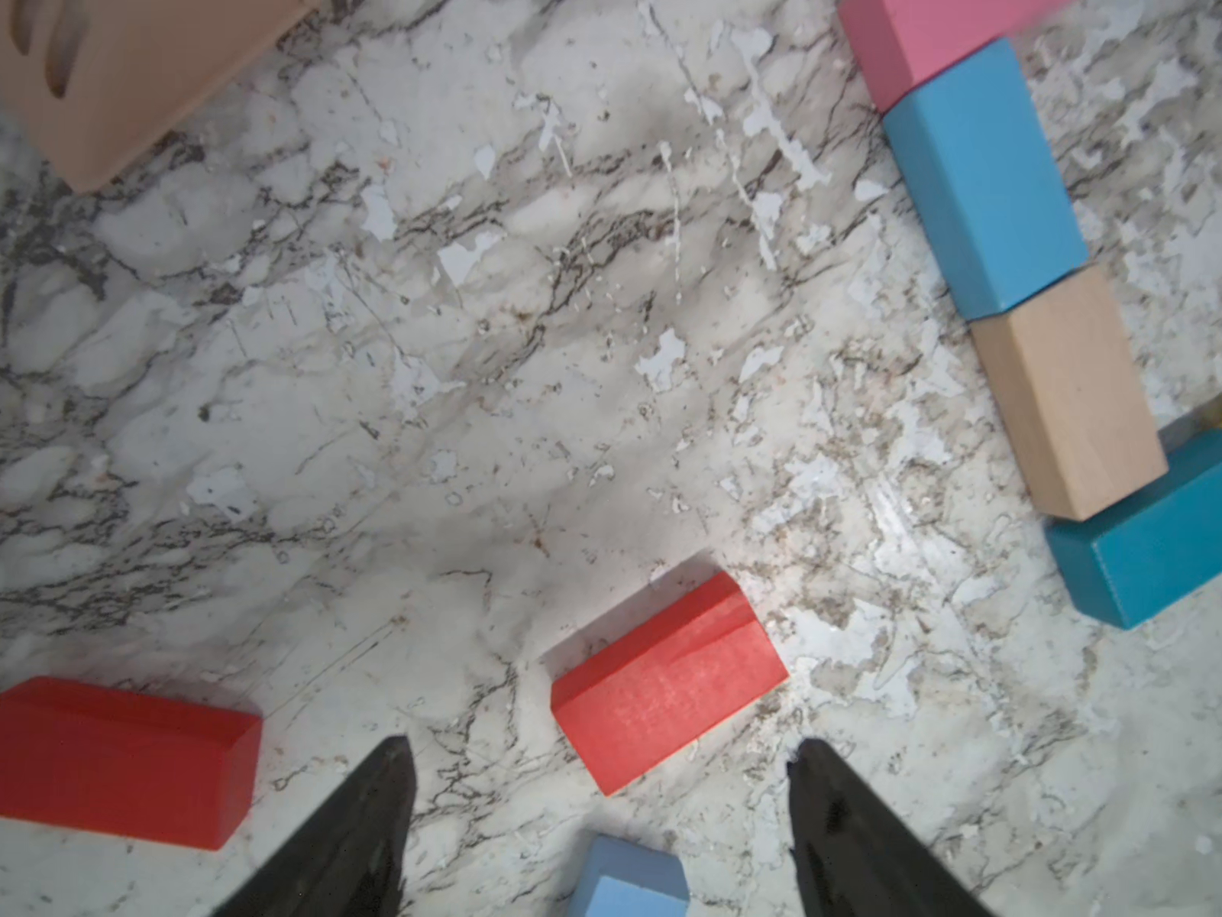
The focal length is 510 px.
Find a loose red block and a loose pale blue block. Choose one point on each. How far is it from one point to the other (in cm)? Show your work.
Loose red block: pixel (668, 682), depth ≈ 14.1 cm
Loose pale blue block: pixel (628, 885), depth ≈ 14.5 cm
Gap across the image ≈ 5.6 cm
Depth gap = 14.5 - 14.1 = 0.4 cm
Total distance = sqrt(gap across the image^2 + depth gap^2) = sqrt(5.6^2 + 0.4^2) = 5.6 cm
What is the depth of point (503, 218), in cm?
14.0
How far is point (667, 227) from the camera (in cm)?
14.3
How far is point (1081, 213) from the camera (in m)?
0.150
